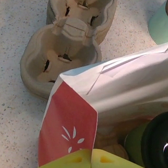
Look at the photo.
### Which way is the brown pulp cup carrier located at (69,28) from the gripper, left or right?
Confirmed: left.

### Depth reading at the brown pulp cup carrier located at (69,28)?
That's 11.6 inches.

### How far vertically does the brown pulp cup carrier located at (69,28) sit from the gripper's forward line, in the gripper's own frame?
Roughly 0.5 inches up.

